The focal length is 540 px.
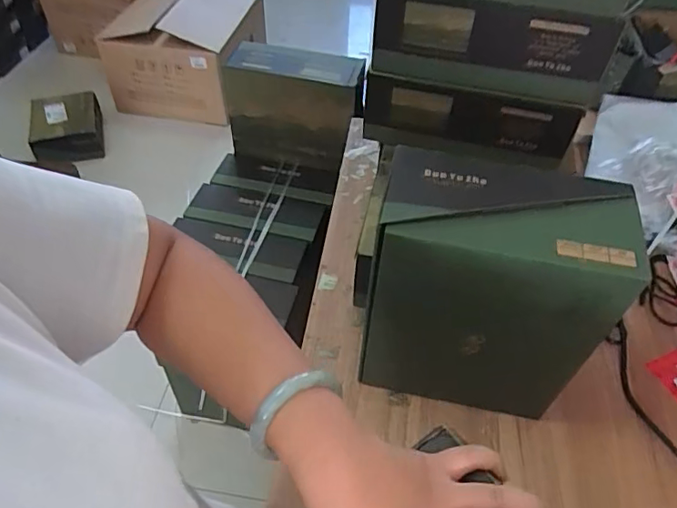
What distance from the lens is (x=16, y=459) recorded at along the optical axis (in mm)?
210

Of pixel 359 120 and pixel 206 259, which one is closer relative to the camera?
pixel 206 259

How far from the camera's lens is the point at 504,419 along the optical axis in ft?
2.447

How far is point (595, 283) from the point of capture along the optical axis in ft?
1.680

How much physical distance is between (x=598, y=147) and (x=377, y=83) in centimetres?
58.7

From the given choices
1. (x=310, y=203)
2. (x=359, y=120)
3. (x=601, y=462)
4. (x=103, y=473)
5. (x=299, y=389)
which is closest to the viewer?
(x=103, y=473)

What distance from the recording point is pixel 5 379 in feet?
0.733

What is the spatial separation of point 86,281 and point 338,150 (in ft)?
3.679

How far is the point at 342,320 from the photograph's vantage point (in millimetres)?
848

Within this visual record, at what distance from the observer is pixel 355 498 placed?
31.9cm

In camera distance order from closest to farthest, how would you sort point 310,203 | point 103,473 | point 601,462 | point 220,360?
point 103,473
point 220,360
point 601,462
point 310,203

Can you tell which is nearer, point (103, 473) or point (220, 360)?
point (103, 473)

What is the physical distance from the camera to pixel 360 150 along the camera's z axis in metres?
1.140

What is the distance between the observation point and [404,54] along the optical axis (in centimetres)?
82.0

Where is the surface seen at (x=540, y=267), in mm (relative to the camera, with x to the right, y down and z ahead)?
(191, 12, 515)

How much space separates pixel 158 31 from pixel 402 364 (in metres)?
2.009

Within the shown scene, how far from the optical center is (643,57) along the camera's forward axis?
3.861 feet

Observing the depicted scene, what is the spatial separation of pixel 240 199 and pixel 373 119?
1.822ft

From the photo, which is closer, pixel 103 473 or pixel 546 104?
pixel 103 473

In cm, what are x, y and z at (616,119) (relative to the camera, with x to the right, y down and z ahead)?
(58.0, -28.0, 114.4)

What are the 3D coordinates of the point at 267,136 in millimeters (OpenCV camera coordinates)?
(-185, -309, 1420)

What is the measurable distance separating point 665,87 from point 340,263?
80.0 cm

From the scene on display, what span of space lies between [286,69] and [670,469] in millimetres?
1079
